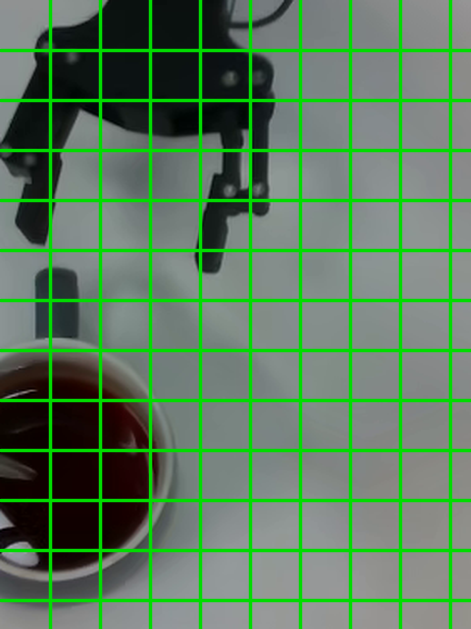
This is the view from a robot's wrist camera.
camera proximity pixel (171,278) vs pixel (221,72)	Pixel (221,72).
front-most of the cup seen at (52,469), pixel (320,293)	The cup seen at (52,469).
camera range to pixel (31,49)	0.462 m.
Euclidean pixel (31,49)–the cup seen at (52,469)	0.198 m.
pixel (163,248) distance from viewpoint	0.444 m.
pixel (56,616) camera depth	0.393 m.
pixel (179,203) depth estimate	0.451 m.
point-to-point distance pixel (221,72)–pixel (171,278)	0.106 m.
